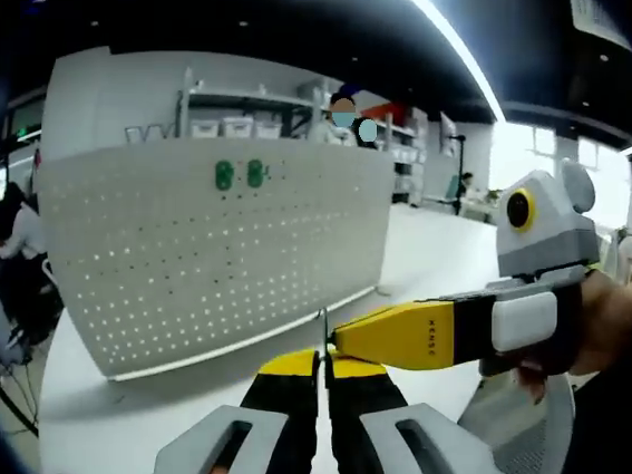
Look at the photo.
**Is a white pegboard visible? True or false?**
true

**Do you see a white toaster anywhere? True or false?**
false

